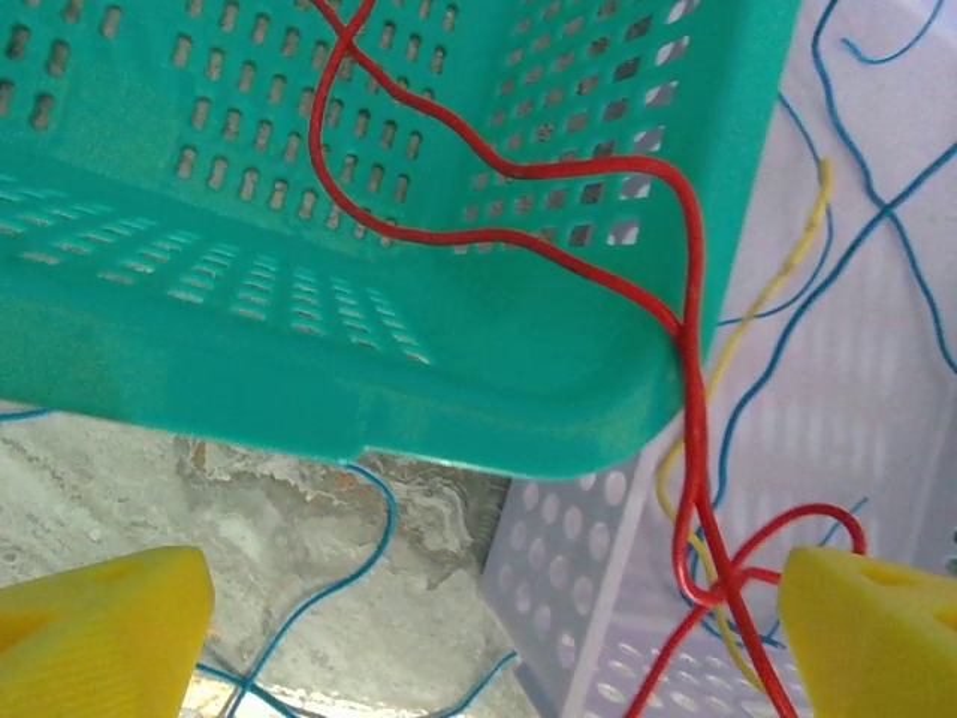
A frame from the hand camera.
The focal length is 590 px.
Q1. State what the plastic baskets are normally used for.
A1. Holding or storing items

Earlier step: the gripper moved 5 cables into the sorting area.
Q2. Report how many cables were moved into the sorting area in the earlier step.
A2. 5 cables

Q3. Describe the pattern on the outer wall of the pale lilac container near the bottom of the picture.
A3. Rows of oval holes

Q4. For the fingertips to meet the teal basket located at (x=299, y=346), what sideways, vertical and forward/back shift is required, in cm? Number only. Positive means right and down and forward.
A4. (-3.0, -3.5, 1.3)

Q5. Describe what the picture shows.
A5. Red, blue and yellow cords or wires lie in and around a green plastic basket and a pale lilac one, with two yellow gripper fingers at the lower edges.

